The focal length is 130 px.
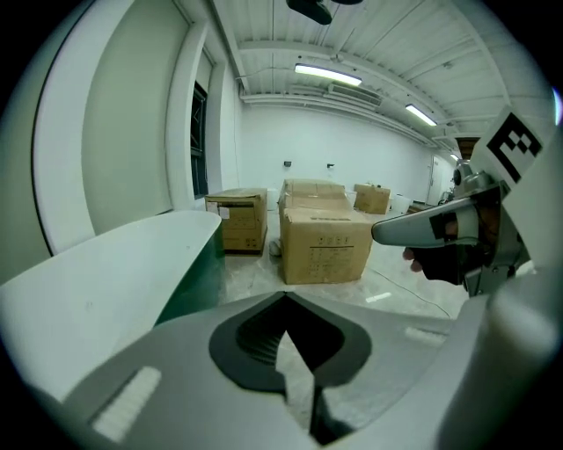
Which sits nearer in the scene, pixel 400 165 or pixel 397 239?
pixel 397 239

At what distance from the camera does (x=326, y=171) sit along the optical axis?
10.111 ft

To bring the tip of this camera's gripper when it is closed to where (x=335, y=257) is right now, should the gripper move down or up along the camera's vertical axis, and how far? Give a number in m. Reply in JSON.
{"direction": "down", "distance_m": 0.122}

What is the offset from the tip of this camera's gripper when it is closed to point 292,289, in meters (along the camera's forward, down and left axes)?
(0.694, 0.343, -0.055)

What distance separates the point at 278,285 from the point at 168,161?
4.388ft

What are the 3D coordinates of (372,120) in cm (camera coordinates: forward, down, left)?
(257.1, -286.7, -239.7)

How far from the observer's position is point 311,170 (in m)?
3.059

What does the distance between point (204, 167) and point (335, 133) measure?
9.978 feet

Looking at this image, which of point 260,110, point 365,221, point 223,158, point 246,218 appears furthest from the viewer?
point 260,110

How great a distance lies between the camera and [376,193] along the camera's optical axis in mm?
2610

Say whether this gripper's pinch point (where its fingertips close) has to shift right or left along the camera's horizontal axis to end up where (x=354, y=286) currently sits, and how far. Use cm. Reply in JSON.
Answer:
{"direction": "right", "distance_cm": 49.1}

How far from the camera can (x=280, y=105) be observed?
7.980ft

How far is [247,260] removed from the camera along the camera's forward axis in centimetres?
108.0

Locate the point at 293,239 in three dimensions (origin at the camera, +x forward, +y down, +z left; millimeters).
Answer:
(707, 63, -57)

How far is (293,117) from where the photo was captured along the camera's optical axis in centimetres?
259.7

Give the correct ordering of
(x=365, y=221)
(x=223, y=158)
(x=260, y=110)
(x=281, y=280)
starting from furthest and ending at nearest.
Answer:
(x=260, y=110), (x=223, y=158), (x=281, y=280), (x=365, y=221)

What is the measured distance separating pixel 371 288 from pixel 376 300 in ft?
0.336

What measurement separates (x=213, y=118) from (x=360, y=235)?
2.209 metres

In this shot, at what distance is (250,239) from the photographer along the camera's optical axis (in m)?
1.085

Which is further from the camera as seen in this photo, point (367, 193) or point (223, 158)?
point (367, 193)

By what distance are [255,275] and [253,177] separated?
2642 millimetres

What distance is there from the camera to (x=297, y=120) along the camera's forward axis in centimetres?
263.1

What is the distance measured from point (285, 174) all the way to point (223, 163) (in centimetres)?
168.6

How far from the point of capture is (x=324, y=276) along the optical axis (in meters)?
0.815

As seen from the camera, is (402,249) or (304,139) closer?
(402,249)

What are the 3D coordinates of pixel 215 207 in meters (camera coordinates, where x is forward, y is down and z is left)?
(0.960, -0.156, 0.524)

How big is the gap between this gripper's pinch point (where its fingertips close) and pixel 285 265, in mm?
729
